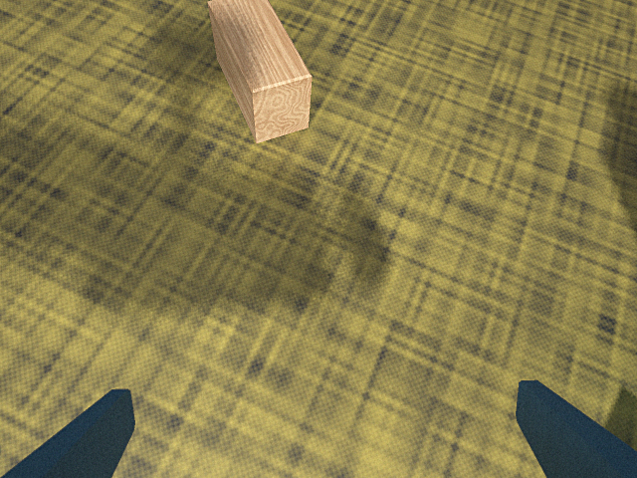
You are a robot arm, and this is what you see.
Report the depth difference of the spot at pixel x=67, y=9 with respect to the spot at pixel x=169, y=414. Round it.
4 inches
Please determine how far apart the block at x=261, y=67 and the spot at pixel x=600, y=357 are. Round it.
8 inches
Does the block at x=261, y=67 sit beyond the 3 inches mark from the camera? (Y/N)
Y
